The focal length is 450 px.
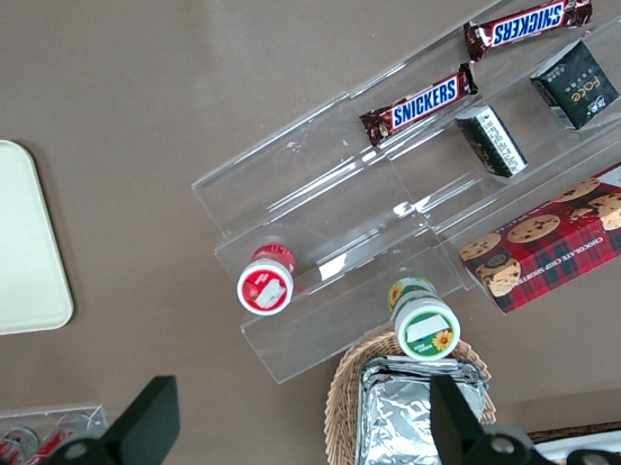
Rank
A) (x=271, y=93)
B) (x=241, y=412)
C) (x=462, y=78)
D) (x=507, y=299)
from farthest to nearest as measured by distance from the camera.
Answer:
(x=241, y=412) > (x=271, y=93) > (x=462, y=78) > (x=507, y=299)

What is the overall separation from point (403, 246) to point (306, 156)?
169 mm

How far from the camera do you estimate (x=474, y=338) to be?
60.8 cm

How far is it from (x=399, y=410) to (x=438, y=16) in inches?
18.82

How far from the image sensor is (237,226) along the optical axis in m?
0.576

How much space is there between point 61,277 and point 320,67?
0.428 metres

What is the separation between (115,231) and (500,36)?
1.692ft

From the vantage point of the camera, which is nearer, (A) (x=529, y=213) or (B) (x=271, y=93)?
(A) (x=529, y=213)

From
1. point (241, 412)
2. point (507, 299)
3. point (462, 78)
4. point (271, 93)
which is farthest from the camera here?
point (241, 412)

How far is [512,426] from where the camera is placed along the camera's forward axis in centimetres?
65.9

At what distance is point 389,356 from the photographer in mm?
564

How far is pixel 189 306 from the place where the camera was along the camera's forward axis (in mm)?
612

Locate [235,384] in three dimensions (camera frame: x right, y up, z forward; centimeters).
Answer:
(-10.5, -21.5, 64.0)

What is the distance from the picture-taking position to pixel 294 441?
660 millimetres

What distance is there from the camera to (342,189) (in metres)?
0.561

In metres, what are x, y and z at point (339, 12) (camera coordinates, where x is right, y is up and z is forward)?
(0.034, 0.256, 0.517)

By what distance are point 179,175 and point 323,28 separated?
0.250 meters

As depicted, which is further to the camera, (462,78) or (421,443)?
(421,443)

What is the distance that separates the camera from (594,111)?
16.13 inches

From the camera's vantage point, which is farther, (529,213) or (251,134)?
(251,134)

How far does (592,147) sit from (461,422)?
0.547 metres

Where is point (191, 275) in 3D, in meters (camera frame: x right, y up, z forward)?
(-0.156, -0.057, 0.601)

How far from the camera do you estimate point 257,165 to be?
1.829 ft
